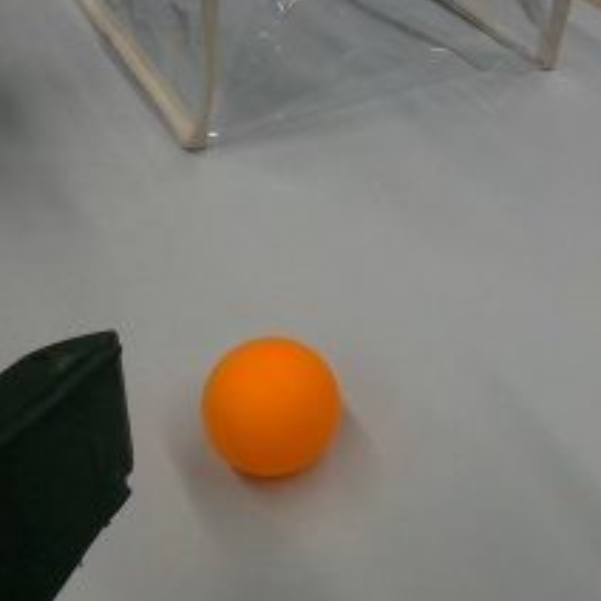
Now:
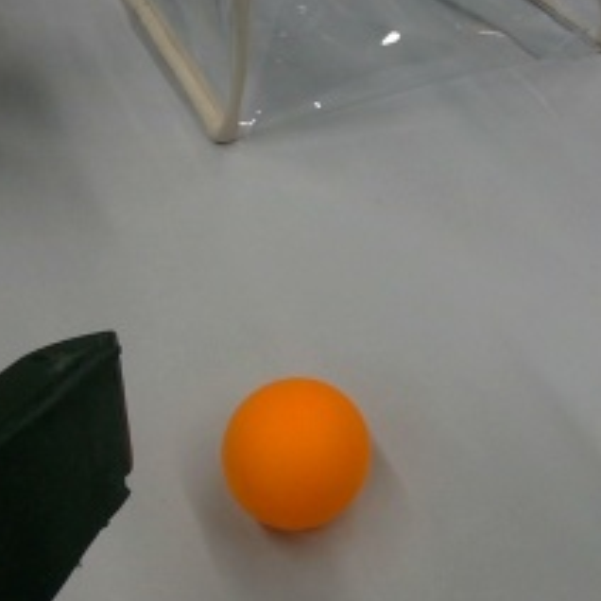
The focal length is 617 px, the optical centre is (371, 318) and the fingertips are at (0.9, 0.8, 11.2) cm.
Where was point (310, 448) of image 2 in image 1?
[284, 395]
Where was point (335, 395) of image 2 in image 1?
[308, 352]
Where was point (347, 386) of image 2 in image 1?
[318, 347]
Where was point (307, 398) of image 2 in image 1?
[281, 355]
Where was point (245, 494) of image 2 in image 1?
[224, 443]
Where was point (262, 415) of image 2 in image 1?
[239, 371]
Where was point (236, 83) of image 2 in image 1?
[205, 98]
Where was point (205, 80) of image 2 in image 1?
[176, 95]
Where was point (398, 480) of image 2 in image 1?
[367, 437]
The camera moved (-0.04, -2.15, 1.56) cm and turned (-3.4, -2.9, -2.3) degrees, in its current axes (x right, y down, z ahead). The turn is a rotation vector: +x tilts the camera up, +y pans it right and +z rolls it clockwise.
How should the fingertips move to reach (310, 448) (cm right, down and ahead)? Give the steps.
In image 1: (284, 395)
Lens distortion: small
With the camera's turn undone = (284, 395) rotated by (3.4, 2.9, 2.3) degrees = (314, 355)
Disparity in y = 355 - 448 = -93 px
Pixels from centre = 355 - 318 = 37 px
Depth = (focal length · move down - pixels from centre · move ahead) / disparity = (617 · (-2.15) - 37 · 1.56) / (-93) = (-1326.55 - 57.72) / (-93) = -1384.27 / (-93) = 14.9 cm
Right of the camera = (x - centre x) · depth / focal length = (310 - 371) · 14.9 / 617 = -1.5 cm
Down from the camera = (y - centre y) · depth / focal length = (448 - 318) · 14.9 / 617 = 3.1 cm
Offset = (right, down, depth) - fingertips = (-1.5, 3.1, 14.9) - (0.9, 0.8, 11.2) = (-2.4, 2.3, 3.7) cm
Between the fingers? no
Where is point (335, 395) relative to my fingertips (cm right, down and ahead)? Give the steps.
In image 1: (308, 352)
Lens distortion: small
With the camera's turn undone = (308, 352) rotated by (3.4, 2.9, 2.3) degrees = (339, 313)
Disparity in y = 313 - 395 = -82 px
Pixels from centre = 313 - 318 = -5 px
Depth = (focal length · move down - pixels from centre · move ahead) / disparity = (617 · (-2.15) - (-5) · 1.56) / (-82) = (-1326.55 - (-7.8)) / (-82) = -1318.75 / (-82) = 16.1 cm
Right of the camera = (x - centre x) · depth / focal length = (335 - 371) · 16.1 / 617 = -0.9 cm
Down from the camera = (y - centre y) · depth / focal length = (395 - 318) · 16.1 / 617 = 2.0 cm
Offset = (right, down, depth) - fingertips = (-0.9, 2.0, 16.1) - (0.9, 0.8, 11.2) = (-1.8, 1.2, 4.9) cm
Between the fingers? no
